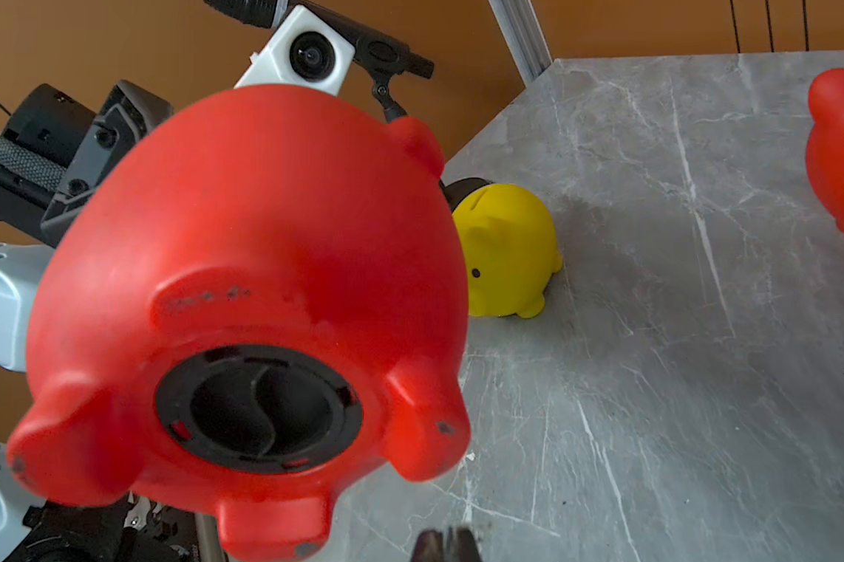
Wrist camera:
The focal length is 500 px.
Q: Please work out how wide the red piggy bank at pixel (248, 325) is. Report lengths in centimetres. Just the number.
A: 8.9
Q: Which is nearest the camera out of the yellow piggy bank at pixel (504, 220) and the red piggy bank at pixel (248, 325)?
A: red piggy bank
